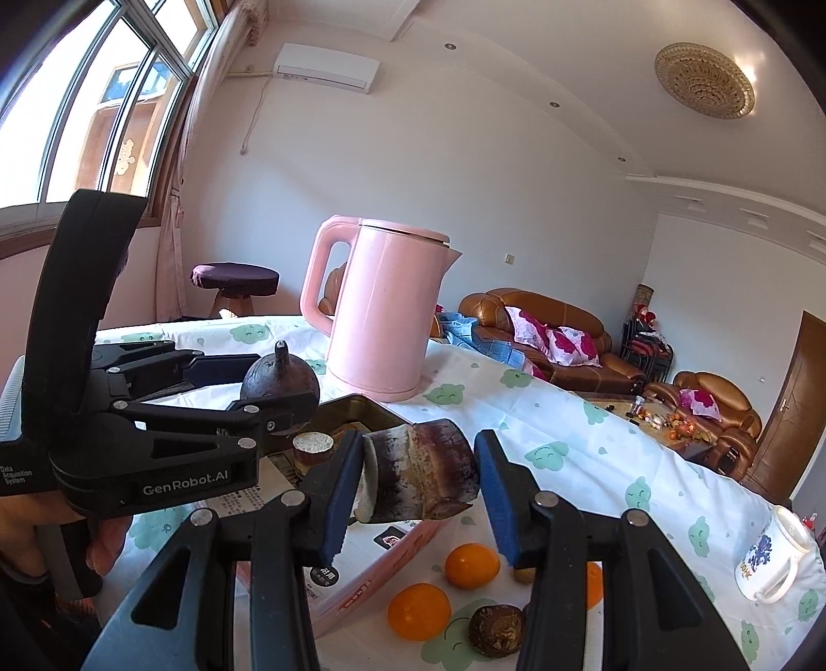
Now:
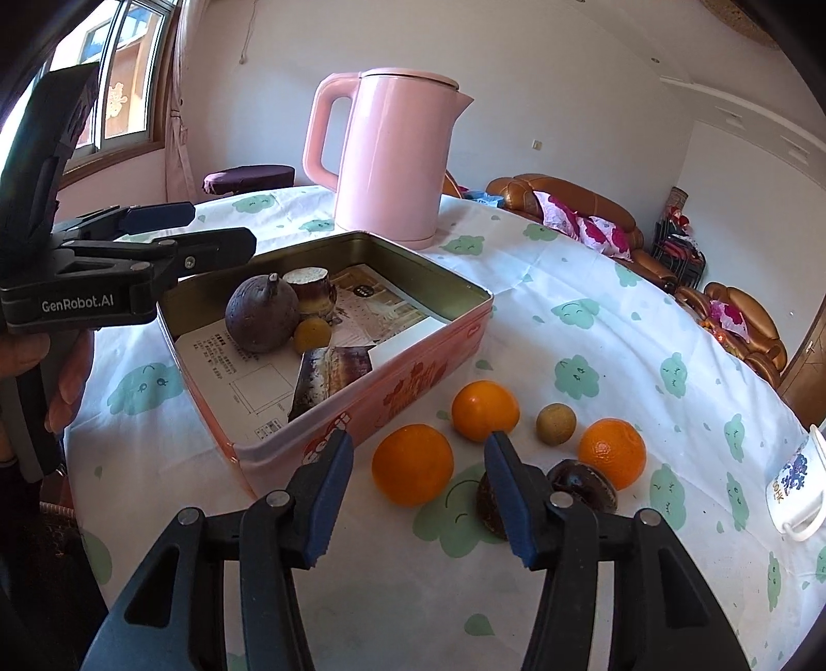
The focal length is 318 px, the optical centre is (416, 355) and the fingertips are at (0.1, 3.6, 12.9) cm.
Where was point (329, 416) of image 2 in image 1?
[356, 585]
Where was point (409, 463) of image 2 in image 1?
[419, 614]
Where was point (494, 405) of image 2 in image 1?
[480, 562]
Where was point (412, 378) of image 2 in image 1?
[414, 545]
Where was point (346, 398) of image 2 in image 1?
[367, 571]
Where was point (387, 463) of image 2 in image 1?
[398, 613]
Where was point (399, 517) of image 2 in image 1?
[410, 649]
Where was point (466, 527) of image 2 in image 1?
[462, 652]
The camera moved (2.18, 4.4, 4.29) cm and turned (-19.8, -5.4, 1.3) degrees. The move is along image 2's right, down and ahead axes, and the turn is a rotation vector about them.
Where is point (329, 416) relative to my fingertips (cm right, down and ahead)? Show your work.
In image 1: (356, 585)
Lens distortion: too large to triangulate
Estimated depth ≈ 12.6 cm
Right of the camera ≈ -3.6 cm
Down from the camera ≈ 2.5 cm
From the fingertips = (right, down, depth) - fingertips = (-3.6, 2.5, 12.6) - (0.1, 3.6, 12.9) = (-3.7, -1.1, -0.3) cm
Between the fingers? maybe
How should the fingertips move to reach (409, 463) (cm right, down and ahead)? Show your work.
In image 1: (419, 614)
Lens distortion: significant, but it mostly cancels in the depth
Corrected for the turn = (419, 614) rotated by (19.8, 5.4, -1.3) degrees = (450, 467)
Disparity in x = 450 - 409 = 41 px
Pixels from centre = 450 - 416 = 34 px
Depth = (focal length × move right - pixels from centre × move ahead) / disparity = (318 × 2.18 - 34 × 4.29) / 41 = (693.24 - 145.86) / 41 = 547.38 / 41 = 13.4 cm
Right of the camera ≈ -0.3 cm
Down from the camera ≈ 4.7 cm
From the fingertips = (right, down, depth) - fingertips = (-0.3, 4.7, 13.4) - (0.1, 3.6, 12.9) = (-0.4, 1.1, 0.5) cm
Between the fingers? maybe
